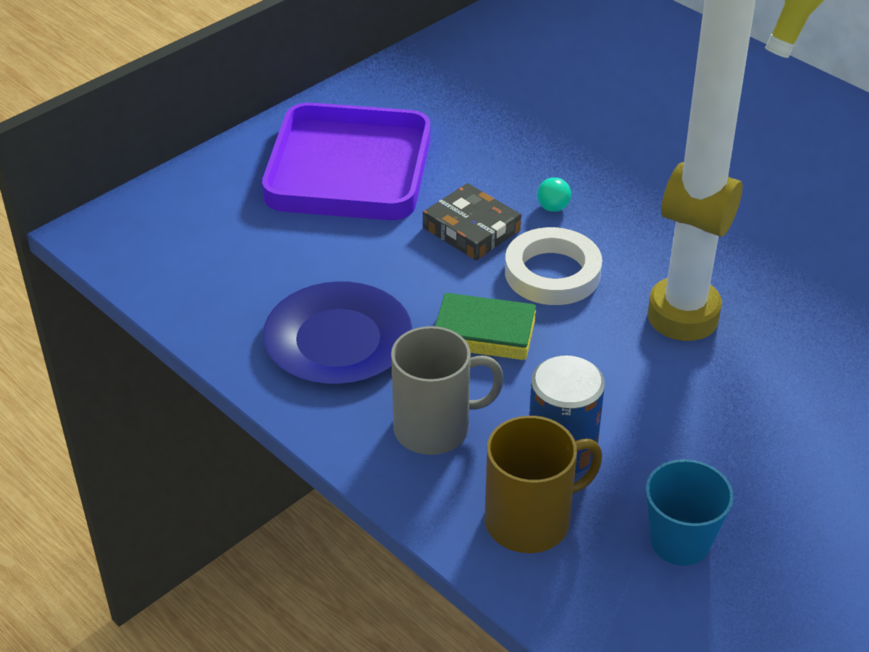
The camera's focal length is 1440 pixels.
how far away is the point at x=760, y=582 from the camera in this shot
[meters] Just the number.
1.40
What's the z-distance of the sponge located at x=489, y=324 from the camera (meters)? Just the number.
1.63
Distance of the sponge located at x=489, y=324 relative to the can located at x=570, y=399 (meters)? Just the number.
0.23
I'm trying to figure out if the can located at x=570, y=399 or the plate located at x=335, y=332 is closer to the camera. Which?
can
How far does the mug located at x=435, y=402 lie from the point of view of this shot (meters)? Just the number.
1.47
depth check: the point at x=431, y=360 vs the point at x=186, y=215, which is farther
point at x=186, y=215
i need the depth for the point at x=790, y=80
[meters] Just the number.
2.04
